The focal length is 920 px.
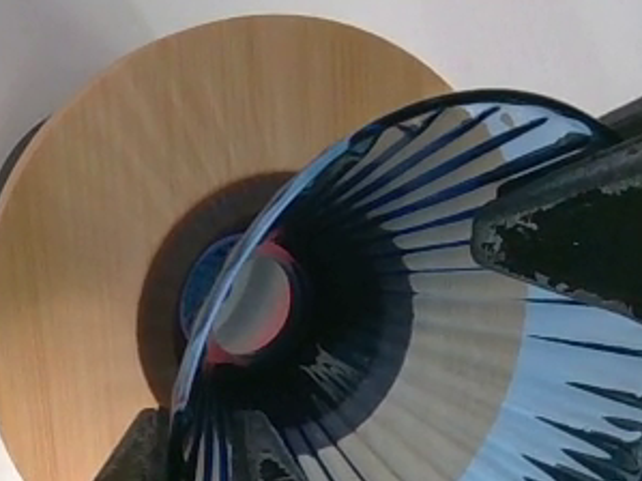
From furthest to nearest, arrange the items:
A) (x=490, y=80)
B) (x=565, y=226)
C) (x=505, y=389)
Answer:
(x=490, y=80) → (x=505, y=389) → (x=565, y=226)

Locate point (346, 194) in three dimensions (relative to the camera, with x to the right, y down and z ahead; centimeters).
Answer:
(0.4, -0.8, 16.2)

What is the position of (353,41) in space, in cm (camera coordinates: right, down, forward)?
(0.5, -3.9, 18.7)

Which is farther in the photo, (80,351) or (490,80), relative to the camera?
(490,80)

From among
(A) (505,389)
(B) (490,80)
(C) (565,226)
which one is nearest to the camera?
(C) (565,226)

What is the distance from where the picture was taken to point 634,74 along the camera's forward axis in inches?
15.93

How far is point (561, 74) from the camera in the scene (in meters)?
0.389

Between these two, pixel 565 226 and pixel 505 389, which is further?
pixel 505 389

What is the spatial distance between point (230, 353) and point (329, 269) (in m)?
0.027

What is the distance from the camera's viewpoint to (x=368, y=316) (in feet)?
0.615

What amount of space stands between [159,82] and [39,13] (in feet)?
0.478

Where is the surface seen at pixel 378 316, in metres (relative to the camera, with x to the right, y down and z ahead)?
(0.011, 0.015, 0.186)

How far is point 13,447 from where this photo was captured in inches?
6.50

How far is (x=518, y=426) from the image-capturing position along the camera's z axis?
17.4 centimetres

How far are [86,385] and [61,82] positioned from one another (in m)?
0.158

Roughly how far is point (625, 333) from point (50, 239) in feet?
0.341

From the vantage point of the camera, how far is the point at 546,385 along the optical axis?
0.172 m

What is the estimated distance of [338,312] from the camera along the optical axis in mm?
192

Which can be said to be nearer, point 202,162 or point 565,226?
point 565,226

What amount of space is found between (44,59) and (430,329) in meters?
0.179

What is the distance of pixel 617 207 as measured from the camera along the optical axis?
0.467 ft

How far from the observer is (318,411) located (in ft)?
0.627
